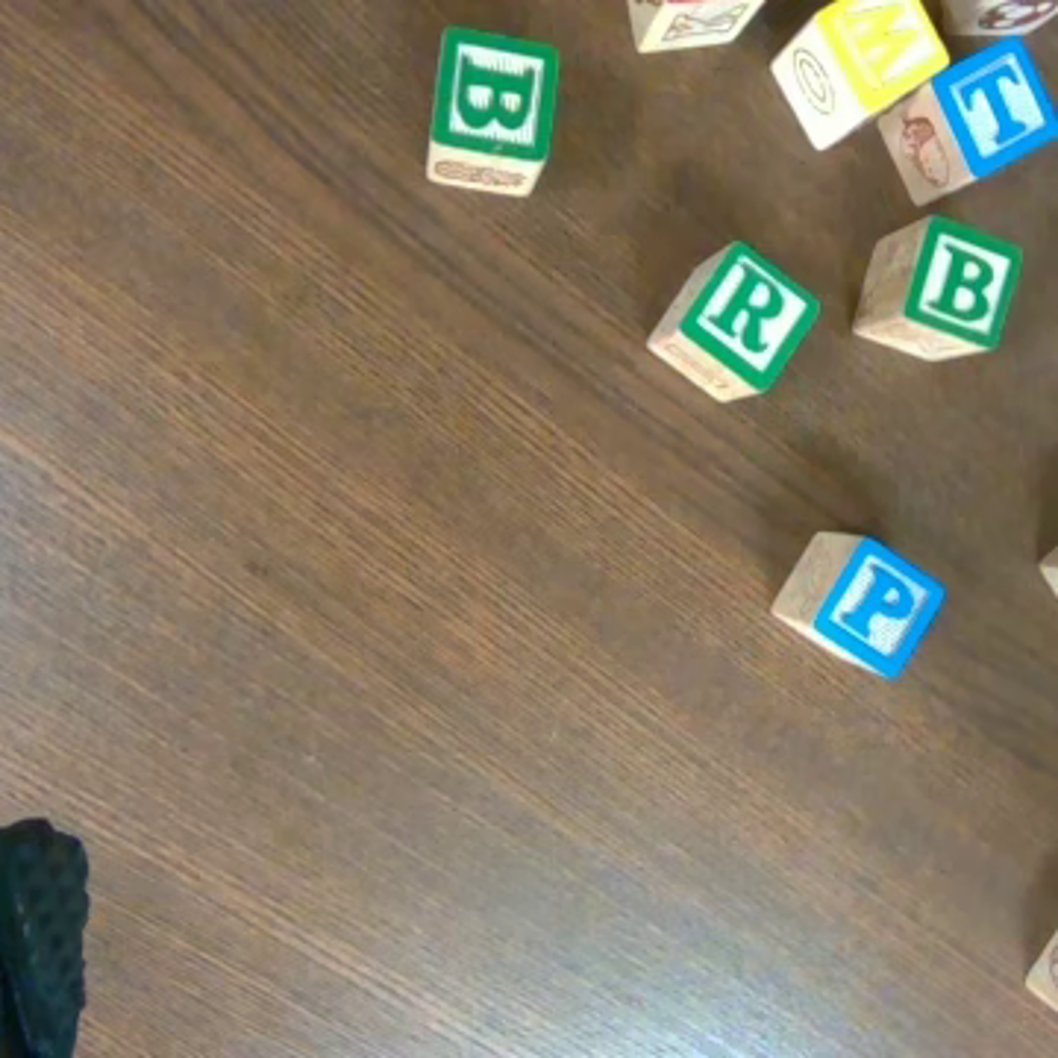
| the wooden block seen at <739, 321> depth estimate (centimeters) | 25.4 |
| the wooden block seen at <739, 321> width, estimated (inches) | 1.3 |
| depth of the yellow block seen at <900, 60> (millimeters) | 258 |
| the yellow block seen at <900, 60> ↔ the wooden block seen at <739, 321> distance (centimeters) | 8.5 |
